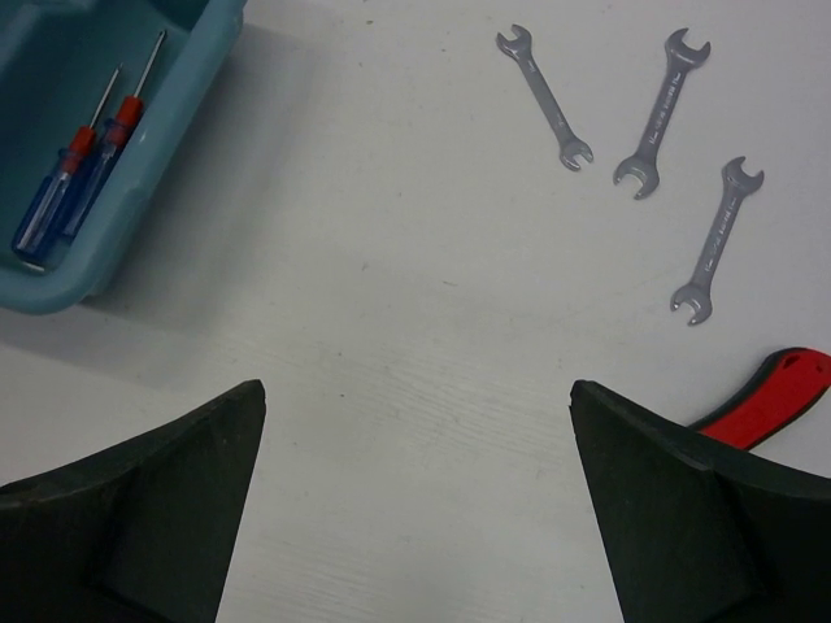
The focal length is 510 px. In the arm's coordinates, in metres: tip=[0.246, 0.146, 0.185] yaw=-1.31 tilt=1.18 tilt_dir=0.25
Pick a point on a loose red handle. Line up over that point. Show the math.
Loose red handle: at (766, 396)
Going straight down, the gripper lands at: (408, 451)
Error right in the picture ≈ 0.240 m
Error up in the picture ≈ 0.031 m
Picture right, in the arm's axes = (cos(yaw), sin(yaw)) = (cos(-1.31), sin(-1.31)) = (0.258, -0.966)
Picture up, in the arm's axes = (-sin(yaw), cos(yaw)) = (0.966, 0.258)
Move = error right × picture right + error up × picture up = 0.240 × (0.258, -0.966) + 0.031 × (0.966, 0.258) = (0.092, -0.224) m
Goal = tip + move = (0.246, 0.146) + (0.092, -0.224) = (0.338, -0.078) m
Distance to move = √(0.092² + (-0.224)²) = 0.242 m
Lined up before moving (within 0.02 m)? 0.242 ≥ 0.02, so no
